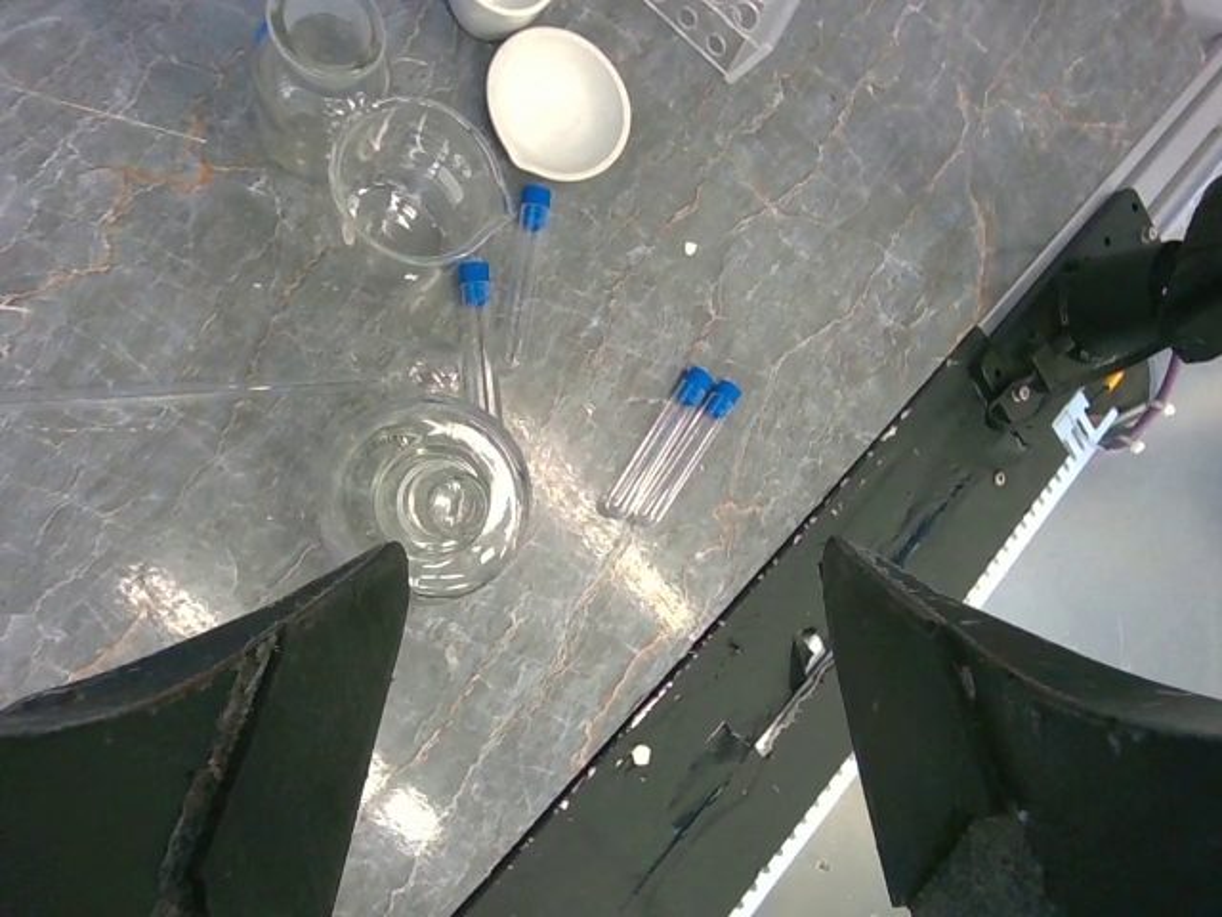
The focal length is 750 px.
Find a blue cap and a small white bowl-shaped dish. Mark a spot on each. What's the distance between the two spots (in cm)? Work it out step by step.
Blue cap: at (722, 396), depth ≈ 37.0 cm
Small white bowl-shaped dish: at (558, 96), depth ≈ 32.9 cm
Difference in the image plane ≈ 15.1 cm
Depth difference = 37.0 − 32.9 = 4.1 cm
Total distance = √(difference in the image plane² + depth difference²) = √(15.1² + 4.1²) = 15.6 cm
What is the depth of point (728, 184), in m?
0.38
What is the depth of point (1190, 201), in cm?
54.8
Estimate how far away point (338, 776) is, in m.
0.11
